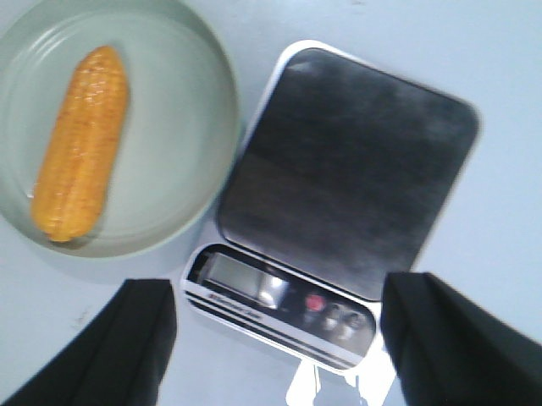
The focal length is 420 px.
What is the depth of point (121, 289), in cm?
10.0
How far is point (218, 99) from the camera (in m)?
0.309
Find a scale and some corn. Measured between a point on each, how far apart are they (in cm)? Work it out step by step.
Scale: pixel (354, 152), depth ≈ 27.7 cm
Corn: pixel (70, 188), depth ≈ 28.2 cm
Gap across the image ≈ 19.1 cm
Depth gap = 28.2 - 27.7 = 0.5 cm
Distance = sqrt(gap across the image^2 + depth gap^2) = sqrt(19.1^2 + 0.5^2) = 19.1 cm
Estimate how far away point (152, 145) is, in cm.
31.6
